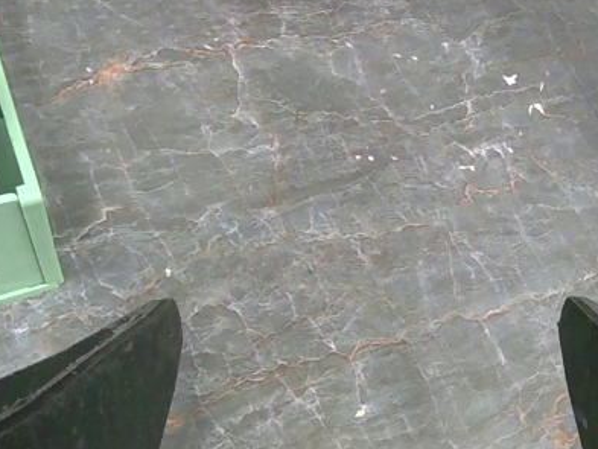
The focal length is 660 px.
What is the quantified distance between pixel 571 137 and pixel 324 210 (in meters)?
0.174

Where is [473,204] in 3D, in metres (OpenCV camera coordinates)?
(0.097, -0.011, 0.356)

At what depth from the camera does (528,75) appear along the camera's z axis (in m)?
0.404

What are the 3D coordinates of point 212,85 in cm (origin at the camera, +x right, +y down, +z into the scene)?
(-4.3, -7.0, 34.3)

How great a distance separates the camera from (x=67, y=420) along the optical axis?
0.098m

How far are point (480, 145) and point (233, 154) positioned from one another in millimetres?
143

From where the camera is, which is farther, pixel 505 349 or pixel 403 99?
pixel 403 99

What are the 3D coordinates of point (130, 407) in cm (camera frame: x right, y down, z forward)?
(-3.0, 3.3, 12.2)

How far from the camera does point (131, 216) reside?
0.307m

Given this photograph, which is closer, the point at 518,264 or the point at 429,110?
the point at 518,264

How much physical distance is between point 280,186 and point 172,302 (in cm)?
18.6

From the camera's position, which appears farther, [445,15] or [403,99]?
[445,15]

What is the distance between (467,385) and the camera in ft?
1.030

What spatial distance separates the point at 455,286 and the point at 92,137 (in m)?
0.191

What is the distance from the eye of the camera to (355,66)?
1.220ft

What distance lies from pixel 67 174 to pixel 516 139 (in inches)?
9.67

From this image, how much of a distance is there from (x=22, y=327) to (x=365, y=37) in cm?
23.6

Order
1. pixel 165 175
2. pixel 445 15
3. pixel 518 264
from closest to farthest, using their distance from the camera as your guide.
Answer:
1. pixel 165 175
2. pixel 518 264
3. pixel 445 15

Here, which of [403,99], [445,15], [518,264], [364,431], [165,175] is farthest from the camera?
[445,15]

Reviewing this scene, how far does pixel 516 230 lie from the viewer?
1.168 feet

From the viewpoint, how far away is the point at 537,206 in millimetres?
366

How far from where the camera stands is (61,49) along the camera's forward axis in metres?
0.330

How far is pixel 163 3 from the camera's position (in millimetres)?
355
